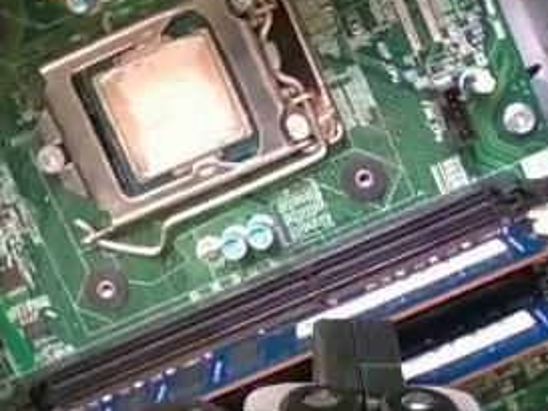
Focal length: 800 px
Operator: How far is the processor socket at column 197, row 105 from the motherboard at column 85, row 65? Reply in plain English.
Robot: The actual distance between the processor socket at column 197, row 105 and the motherboard at column 85, row 65 is close to 3.0 cm.
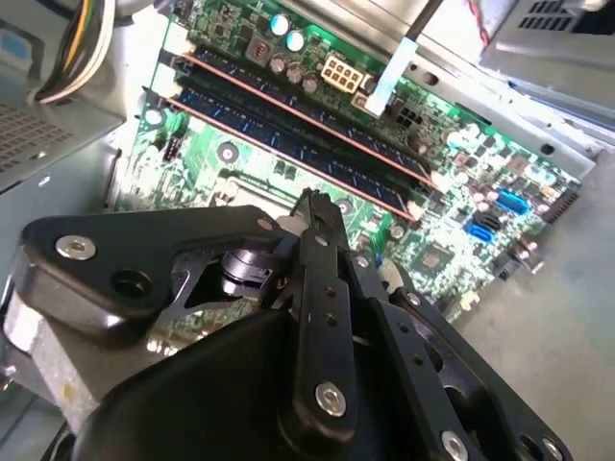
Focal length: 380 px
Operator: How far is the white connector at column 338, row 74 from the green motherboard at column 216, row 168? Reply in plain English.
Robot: The actual distance between the white connector at column 338, row 74 and the green motherboard at column 216, row 168 is close to 8.7 cm.
